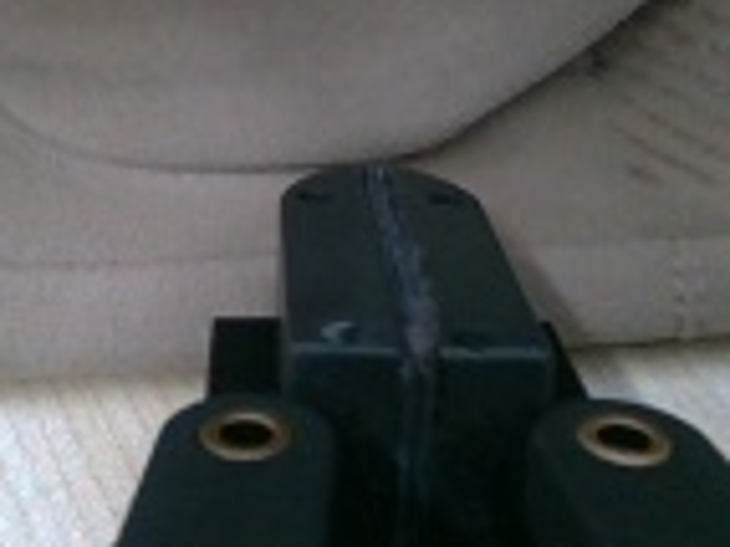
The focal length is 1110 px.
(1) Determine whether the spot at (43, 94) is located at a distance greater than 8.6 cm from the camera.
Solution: Yes
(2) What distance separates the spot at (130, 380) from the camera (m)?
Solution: 0.103 m
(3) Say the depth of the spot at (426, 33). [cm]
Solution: 11.6 cm
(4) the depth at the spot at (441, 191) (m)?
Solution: 0.096 m
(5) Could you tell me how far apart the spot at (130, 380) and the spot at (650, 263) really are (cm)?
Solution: 4.9 cm
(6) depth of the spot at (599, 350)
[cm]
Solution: 10.4 cm
